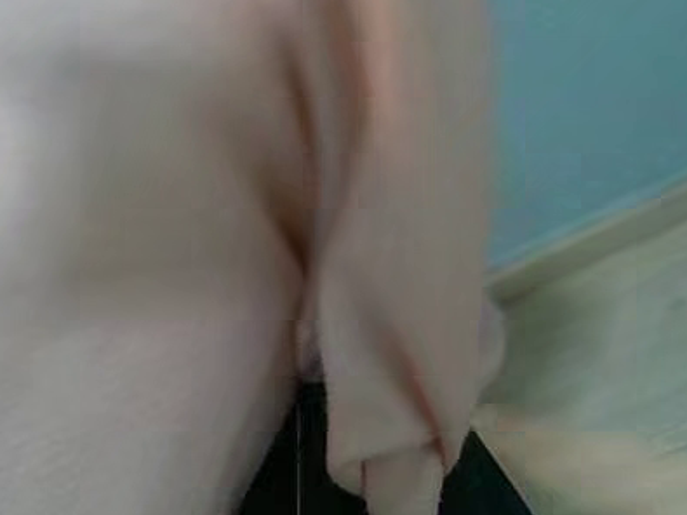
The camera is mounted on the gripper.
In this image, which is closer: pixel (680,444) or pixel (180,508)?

pixel (180,508)

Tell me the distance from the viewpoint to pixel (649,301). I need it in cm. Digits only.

61.0

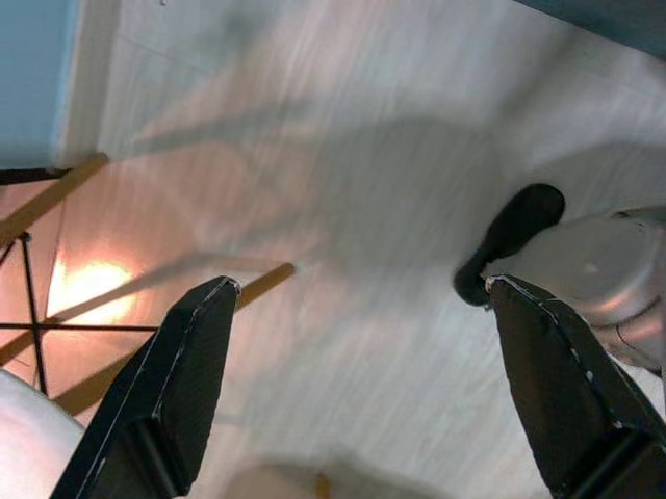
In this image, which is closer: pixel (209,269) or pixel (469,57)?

pixel (469,57)

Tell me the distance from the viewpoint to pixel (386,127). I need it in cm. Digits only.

60.8

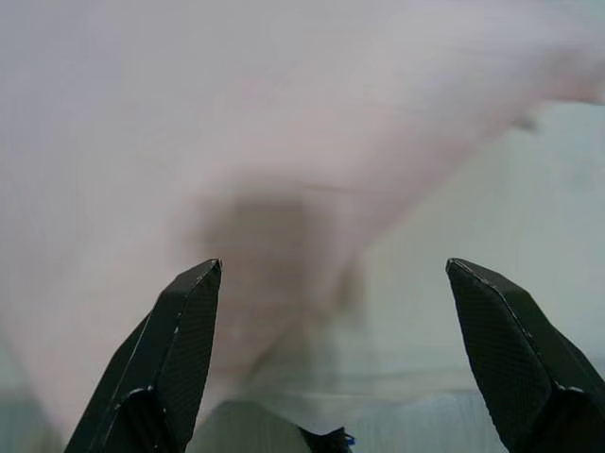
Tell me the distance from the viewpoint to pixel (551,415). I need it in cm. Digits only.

6.8

